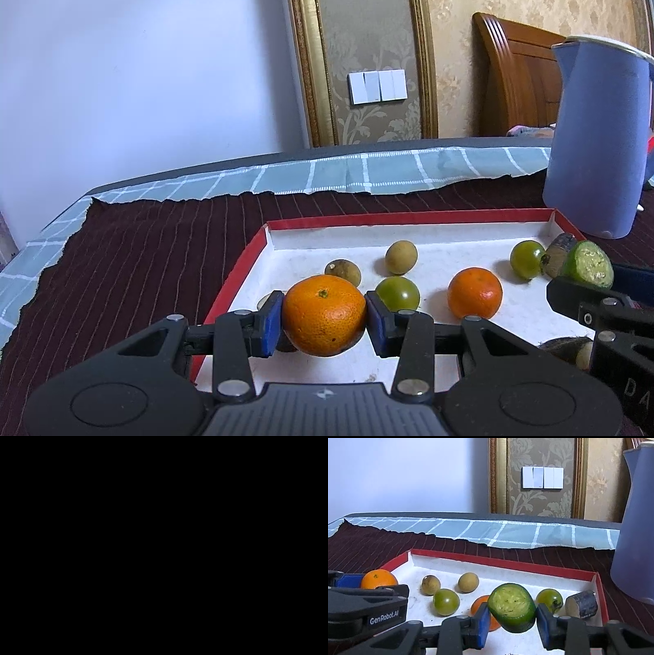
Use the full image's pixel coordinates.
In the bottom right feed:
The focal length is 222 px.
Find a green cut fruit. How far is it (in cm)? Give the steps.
Position in the image: (513, 607)
Endpoints: (497, 587), (530, 628)
Size in the image = sqrt((530 - 497)^2 + (628 - 587)^2) = 53 px
Real size ≈ 3.4 cm
Depth = focal length * real size / size in the image = 222 * 3.4 / 53 = 14.2 cm
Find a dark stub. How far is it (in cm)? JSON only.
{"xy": [581, 604], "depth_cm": 23.9}
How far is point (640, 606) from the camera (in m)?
0.276
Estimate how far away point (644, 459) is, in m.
0.246
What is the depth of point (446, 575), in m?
0.349
